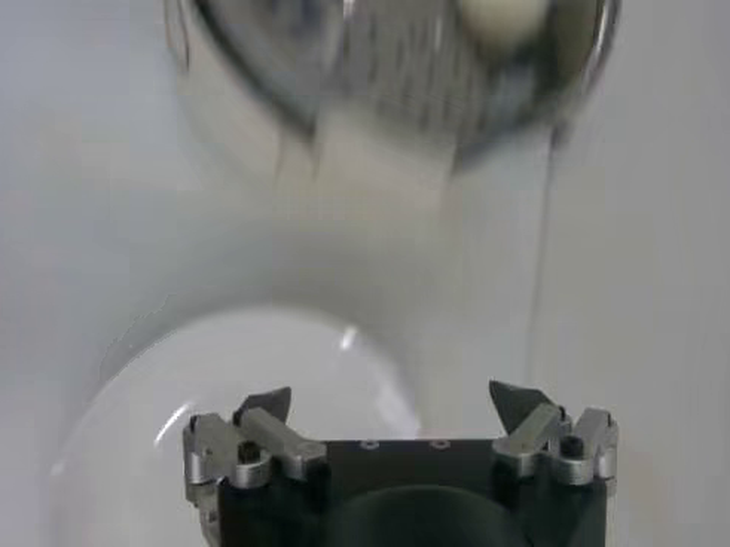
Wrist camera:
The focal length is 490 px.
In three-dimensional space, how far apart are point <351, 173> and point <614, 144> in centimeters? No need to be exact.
41 centimetres
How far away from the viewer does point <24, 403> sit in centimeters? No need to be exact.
36 centimetres
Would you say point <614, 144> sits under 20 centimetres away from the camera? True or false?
false
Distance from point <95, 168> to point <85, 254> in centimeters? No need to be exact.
7 centimetres
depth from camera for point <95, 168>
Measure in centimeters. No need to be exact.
39 centimetres
